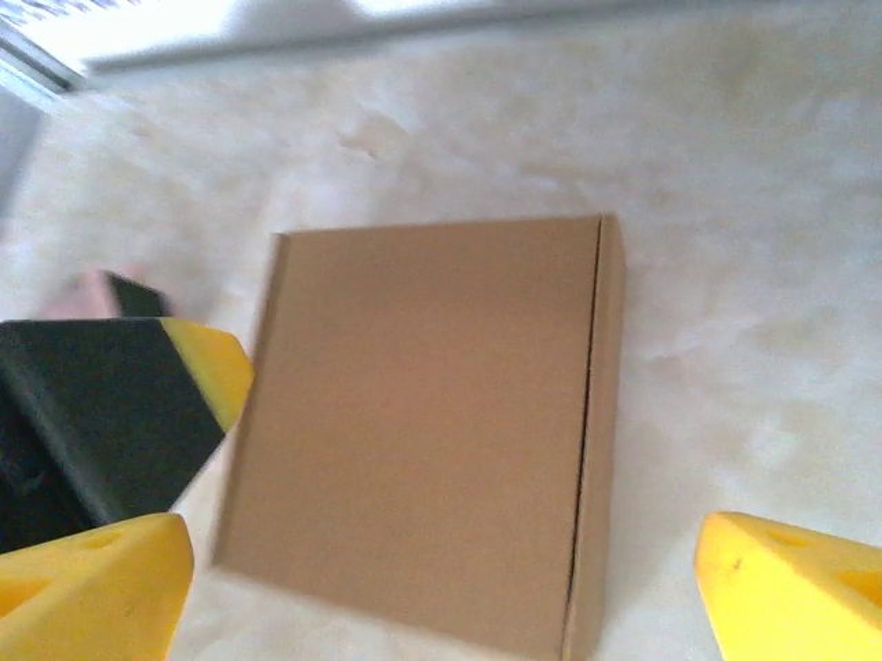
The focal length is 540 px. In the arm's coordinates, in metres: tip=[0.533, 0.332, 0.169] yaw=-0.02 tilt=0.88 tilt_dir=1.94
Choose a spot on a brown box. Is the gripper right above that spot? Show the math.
Brown box: at (421, 481)
Going straight down, the gripper lands at: (562, 535)
Offset right in the picture: about -0.049 m
Offset up in the picture: about 0.018 m
Picture right, in the arm's axes = (cos(yaw), sin(yaw)) = (cos(-0.02), sin(-0.02)) = (1.000, -0.020)
Picture up, in the arm's axes = (-sin(yaw), cos(yaw)) = (0.020, 1.000)
Move = offset right * picture right + offset up * picture up = -0.049 * (1.000, -0.020) + 0.018 * (0.020, 1.000) = (-0.049, 0.019) m
Target = tip + move = (0.533, 0.332) + (-0.049, 0.019) = (0.484, 0.351) m
Distance to move = sqrt((-0.049)^2 + 0.019^2) = 0.053 m
Lined up (within 0.02 m)? 0.053 >= 0.02, so no
